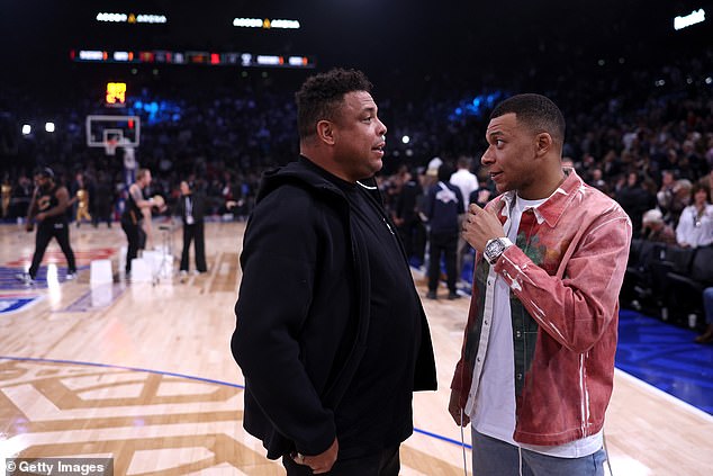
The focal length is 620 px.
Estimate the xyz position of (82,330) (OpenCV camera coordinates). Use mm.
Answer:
(-2844, 958, 6457)

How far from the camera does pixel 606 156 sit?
13.5 m

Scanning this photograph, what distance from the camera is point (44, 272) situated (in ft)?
33.0

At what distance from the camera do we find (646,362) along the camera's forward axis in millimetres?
5316

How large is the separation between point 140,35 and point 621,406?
18373mm

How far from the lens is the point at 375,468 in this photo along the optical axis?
180 centimetres

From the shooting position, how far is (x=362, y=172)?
1888 mm

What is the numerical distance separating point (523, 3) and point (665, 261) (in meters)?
13.1

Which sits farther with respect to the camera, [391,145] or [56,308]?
[391,145]

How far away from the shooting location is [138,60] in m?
19.7

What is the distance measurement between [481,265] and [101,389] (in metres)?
3.67

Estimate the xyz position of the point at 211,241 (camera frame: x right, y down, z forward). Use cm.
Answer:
(-348, 8, 1499)

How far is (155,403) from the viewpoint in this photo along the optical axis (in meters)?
4.37

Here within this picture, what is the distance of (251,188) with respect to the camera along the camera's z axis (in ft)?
74.2

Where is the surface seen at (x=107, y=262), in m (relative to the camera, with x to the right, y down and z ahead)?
(-4.40, 0.44, 10.98)

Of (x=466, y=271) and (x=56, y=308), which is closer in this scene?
(x=56, y=308)

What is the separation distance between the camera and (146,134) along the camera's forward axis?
2536 centimetres

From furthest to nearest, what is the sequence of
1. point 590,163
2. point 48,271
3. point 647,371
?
point 590,163
point 48,271
point 647,371

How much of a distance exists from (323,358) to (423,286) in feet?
24.1

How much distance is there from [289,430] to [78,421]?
9.86 ft

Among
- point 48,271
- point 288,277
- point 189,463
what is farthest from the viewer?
point 48,271

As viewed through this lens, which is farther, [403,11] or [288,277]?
[403,11]

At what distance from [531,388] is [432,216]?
231 inches
